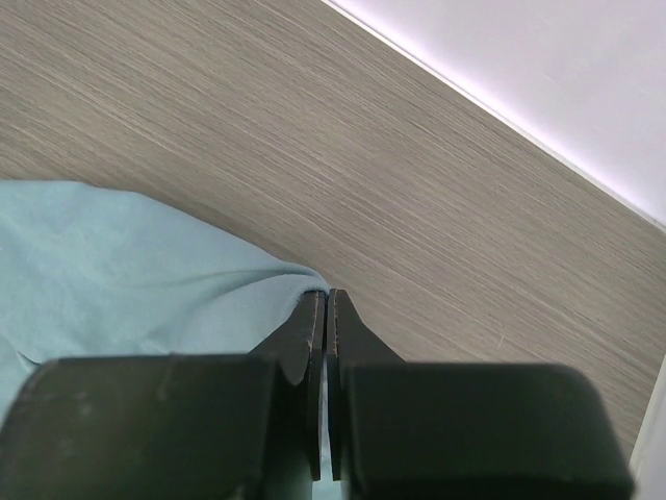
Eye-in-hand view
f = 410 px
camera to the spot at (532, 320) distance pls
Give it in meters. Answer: 0.400 m
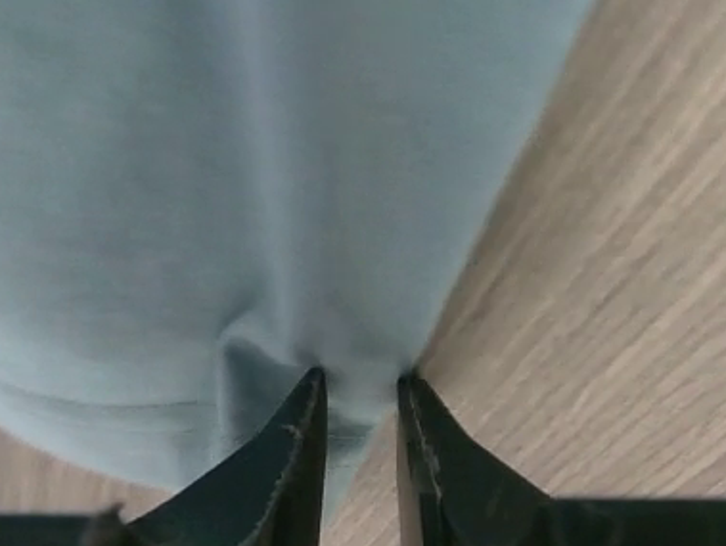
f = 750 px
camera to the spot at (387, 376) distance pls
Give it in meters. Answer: 0.146 m
